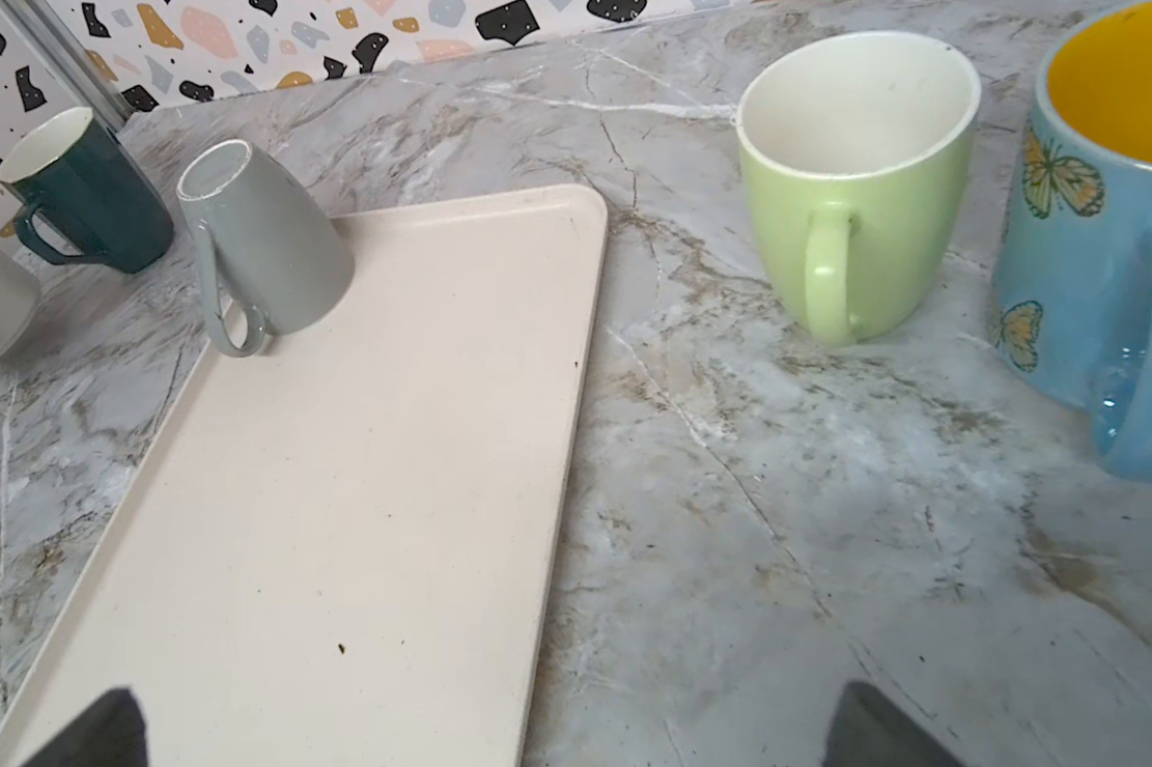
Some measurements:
**Turning the picture a quarter turn counterclockwise, is the lime-green mug at pixel (859, 111) then below or above the pale grey mug at pixel (271, 245)?**
above

**Would the lime-green mug at pixel (859, 111) have a bigger row number than the pale grey mug at pixel (271, 245) in an image array where row 0 is the top?**
no

**A box must be placed so both the pale grey mug at pixel (271, 245) and the lime-green mug at pixel (859, 111) are to its right in the image. Which one should it sit just beside, the pale grey mug at pixel (271, 245) or the lime-green mug at pixel (859, 111)?**
the pale grey mug

**Would the part of the tray at pixel (306, 599) survive a crop that discards the right half of the image?**
yes

